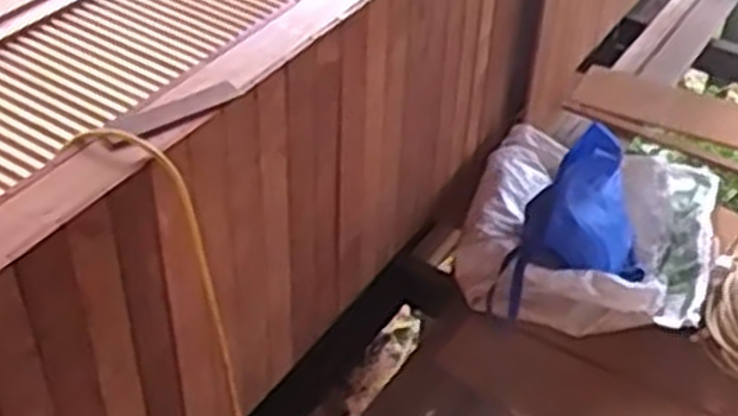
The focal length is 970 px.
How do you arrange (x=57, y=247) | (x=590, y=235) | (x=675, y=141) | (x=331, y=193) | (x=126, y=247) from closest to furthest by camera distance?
1. (x=57, y=247)
2. (x=126, y=247)
3. (x=331, y=193)
4. (x=590, y=235)
5. (x=675, y=141)

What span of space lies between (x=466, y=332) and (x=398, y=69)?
53.4 cm

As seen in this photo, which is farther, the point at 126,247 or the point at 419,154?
the point at 419,154

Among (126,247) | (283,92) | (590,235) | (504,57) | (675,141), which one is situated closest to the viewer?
(126,247)

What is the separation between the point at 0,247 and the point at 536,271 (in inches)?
40.50

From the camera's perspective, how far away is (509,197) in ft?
6.554

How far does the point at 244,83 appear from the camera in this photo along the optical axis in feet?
4.185

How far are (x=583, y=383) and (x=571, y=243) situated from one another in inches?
9.89

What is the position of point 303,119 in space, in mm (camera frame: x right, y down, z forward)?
(-95, -129, 1416)

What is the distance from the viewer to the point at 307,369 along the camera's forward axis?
6.386 ft

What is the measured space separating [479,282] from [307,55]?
67.4 centimetres

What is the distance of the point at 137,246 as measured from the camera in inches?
46.69

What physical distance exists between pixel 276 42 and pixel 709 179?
3.797ft

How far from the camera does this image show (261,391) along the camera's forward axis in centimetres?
163.7

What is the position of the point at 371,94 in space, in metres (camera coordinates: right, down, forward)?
(0.005, -0.182, 1.555)

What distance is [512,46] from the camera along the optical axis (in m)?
1.993

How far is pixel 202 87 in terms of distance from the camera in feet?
4.110

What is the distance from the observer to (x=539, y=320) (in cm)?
181.7

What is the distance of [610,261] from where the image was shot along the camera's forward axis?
1792 millimetres

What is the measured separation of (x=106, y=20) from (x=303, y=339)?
75.0 cm

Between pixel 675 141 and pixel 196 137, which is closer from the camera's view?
pixel 196 137

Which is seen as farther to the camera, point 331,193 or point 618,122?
point 618,122

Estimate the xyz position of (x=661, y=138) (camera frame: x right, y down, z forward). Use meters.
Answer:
(0.709, -0.167, 2.337)
